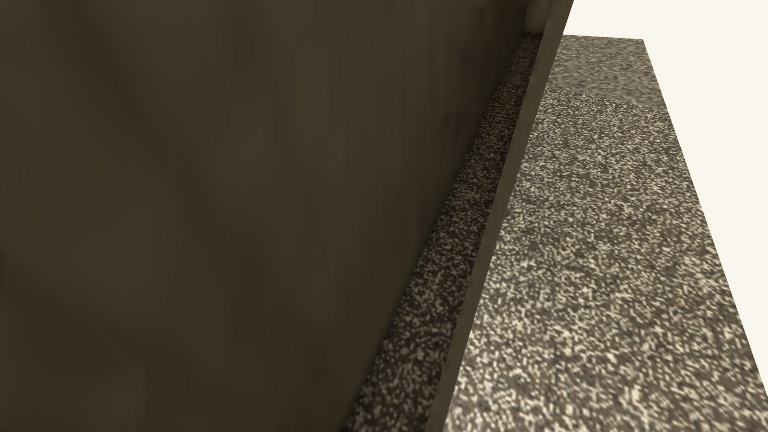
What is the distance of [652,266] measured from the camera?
523mm

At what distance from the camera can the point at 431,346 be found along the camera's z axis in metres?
0.454

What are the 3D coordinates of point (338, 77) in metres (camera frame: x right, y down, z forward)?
(-0.026, -0.079, 0.165)

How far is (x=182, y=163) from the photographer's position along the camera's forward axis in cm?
9.8

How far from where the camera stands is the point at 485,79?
2.358 ft

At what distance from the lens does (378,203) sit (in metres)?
0.278

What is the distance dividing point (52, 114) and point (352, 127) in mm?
143

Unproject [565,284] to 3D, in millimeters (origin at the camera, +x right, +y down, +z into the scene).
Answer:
(320, 121, 510)

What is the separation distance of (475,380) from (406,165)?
1.074ft

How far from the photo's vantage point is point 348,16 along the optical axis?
158 mm

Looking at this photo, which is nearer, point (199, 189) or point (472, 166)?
point (199, 189)

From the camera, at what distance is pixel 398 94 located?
25.0cm

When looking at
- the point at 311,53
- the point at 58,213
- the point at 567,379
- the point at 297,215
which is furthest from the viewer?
the point at 567,379

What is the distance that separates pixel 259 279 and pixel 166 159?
0.077m

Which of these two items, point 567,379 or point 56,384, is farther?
point 567,379

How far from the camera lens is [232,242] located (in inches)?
5.02

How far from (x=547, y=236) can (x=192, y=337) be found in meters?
0.617

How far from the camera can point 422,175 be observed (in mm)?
405

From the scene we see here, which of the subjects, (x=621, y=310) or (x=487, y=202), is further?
(x=487, y=202)

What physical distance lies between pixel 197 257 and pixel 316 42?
11.2cm

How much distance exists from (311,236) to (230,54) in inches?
4.27

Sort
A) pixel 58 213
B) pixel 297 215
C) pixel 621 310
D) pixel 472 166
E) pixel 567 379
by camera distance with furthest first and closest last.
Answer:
pixel 472 166 → pixel 621 310 → pixel 567 379 → pixel 297 215 → pixel 58 213

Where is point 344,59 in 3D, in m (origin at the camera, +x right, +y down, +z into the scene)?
(-0.023, -0.090, 0.166)
